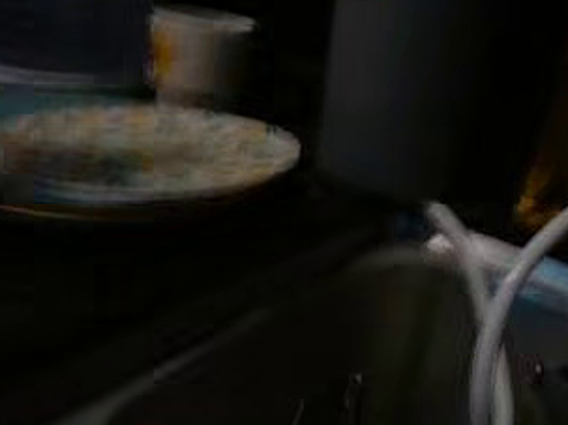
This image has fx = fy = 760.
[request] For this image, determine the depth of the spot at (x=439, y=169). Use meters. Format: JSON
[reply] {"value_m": 0.570}
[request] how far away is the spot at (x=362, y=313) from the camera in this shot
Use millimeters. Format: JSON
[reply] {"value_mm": 530}
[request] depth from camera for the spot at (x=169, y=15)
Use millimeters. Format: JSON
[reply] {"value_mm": 666}
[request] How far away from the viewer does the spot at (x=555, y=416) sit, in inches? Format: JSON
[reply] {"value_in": 3.9}
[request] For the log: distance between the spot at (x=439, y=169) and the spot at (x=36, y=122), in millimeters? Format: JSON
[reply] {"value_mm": 280}
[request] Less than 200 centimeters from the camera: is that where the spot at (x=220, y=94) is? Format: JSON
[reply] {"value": true}
